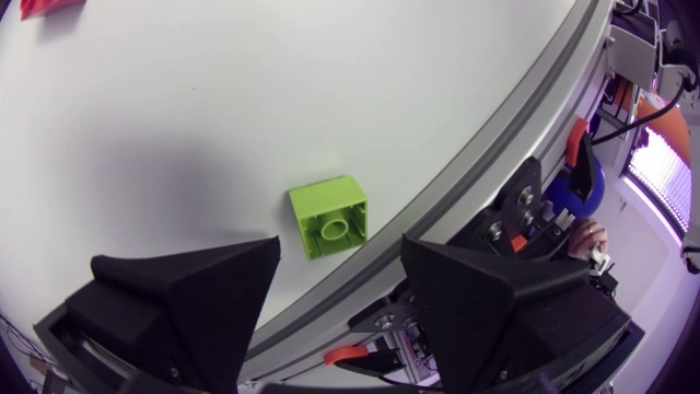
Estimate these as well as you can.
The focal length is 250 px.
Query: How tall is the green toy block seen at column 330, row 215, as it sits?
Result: Its top is 2.1 centimetres up.
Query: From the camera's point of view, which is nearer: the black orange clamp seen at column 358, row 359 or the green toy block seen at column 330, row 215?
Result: The closer one is the green toy block.
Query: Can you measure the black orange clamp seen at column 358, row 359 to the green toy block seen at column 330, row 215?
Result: About 16.8 centimetres.
